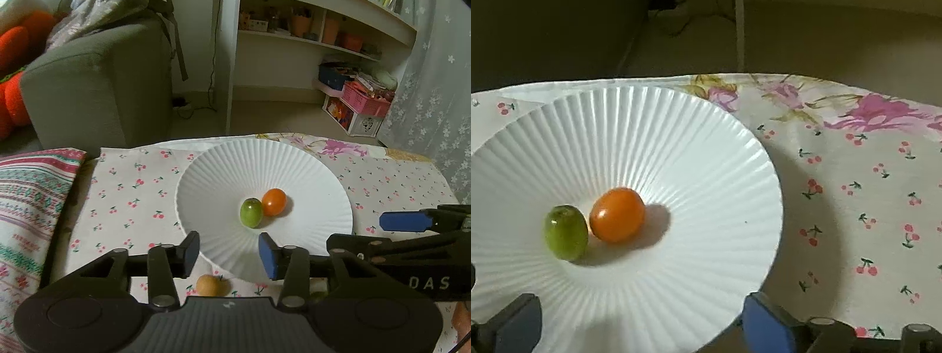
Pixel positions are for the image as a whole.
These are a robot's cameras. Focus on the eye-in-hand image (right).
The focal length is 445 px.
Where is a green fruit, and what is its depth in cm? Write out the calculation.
Location: (564, 231)
Opposite edges: (560, 206), (572, 262)
Size in pixels = √((572 − 560)² + (262 − 206)²) = 57 px
Actual size ≈ 3.5 cm
Depth = focal length × actual size ÷ size in pixels = 445 × 3.5 ÷ 57 = 27.3 cm
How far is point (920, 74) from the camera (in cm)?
88.6
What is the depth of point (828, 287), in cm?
24.8
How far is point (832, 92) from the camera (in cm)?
35.5
